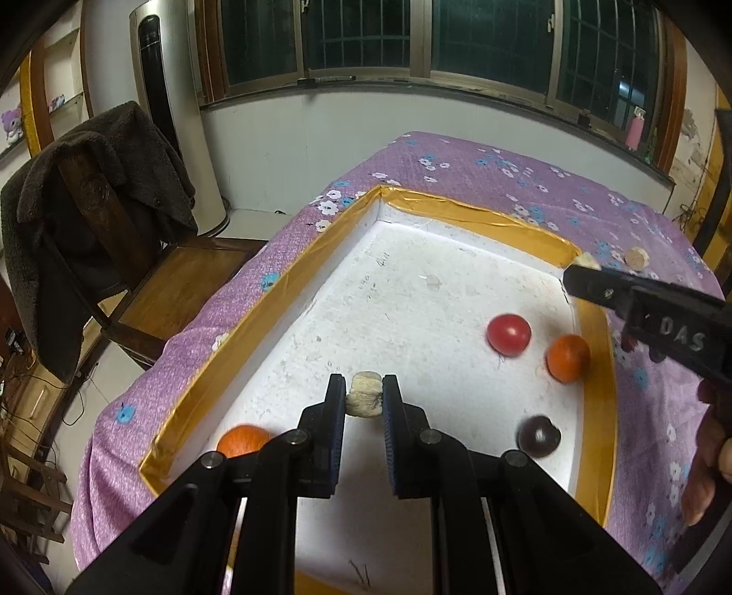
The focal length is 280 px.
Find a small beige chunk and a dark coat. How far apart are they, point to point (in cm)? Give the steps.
Small beige chunk: pixel (364, 405), depth ≈ 11.5 cm
Dark coat: pixel (153, 164), depth ≈ 55.1 cm
Offset across the image ≈ 74.2 cm
Depth offset = 55.1 - 11.5 = 43.6 cm
Distance = √(offset across the image² + depth offset²) = √(74.2² + 43.6²) = 86.1 cm
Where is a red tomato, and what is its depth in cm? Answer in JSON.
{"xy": [508, 334], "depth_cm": 16.6}
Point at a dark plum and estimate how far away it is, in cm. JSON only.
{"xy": [538, 437], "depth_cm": 12.3}
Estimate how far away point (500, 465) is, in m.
0.06
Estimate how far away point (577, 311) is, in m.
0.20
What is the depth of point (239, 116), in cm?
124.3
